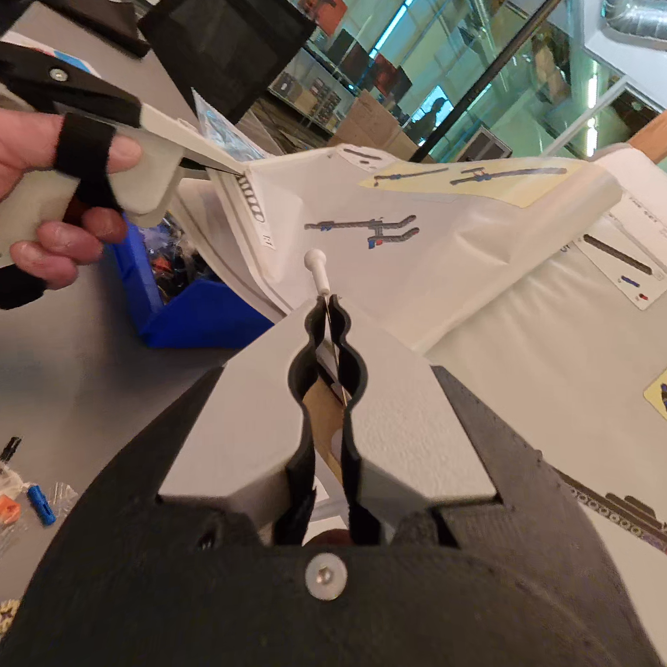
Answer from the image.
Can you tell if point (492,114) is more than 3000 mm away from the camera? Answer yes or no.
Yes.

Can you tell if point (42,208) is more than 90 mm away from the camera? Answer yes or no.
Yes.

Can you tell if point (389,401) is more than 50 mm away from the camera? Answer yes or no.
Yes.

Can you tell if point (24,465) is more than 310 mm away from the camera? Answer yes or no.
No.

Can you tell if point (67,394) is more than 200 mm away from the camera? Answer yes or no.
Yes.

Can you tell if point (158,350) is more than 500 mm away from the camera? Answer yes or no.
No.

